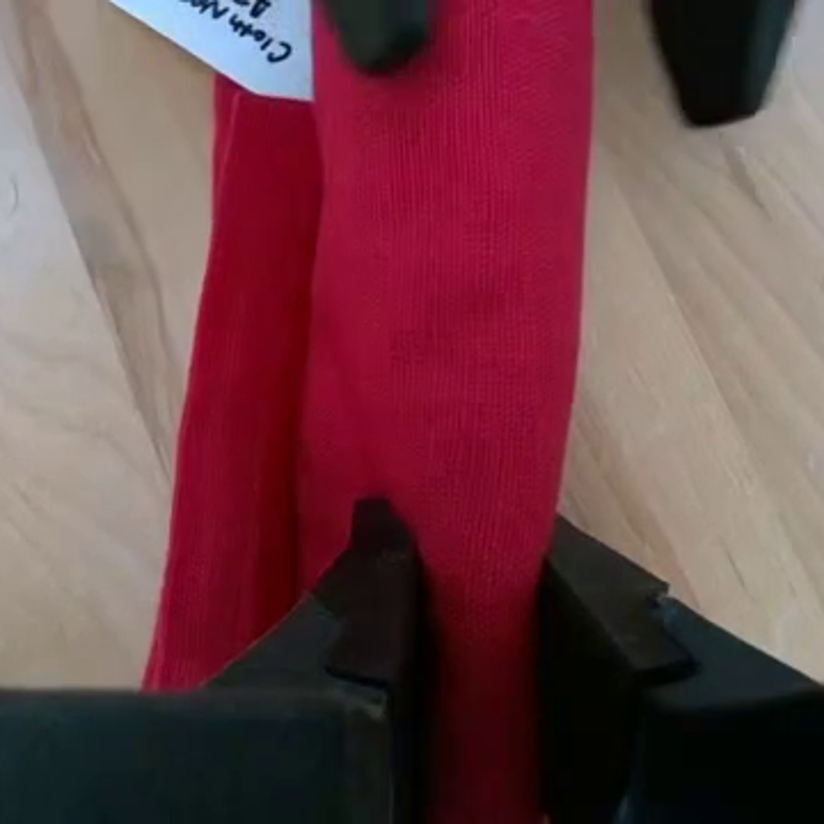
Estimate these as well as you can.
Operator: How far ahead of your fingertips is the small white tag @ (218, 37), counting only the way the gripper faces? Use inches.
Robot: Around 2.2 in
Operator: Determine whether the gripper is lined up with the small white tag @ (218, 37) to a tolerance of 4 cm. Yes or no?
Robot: No
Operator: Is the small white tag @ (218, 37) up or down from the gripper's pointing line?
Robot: Up
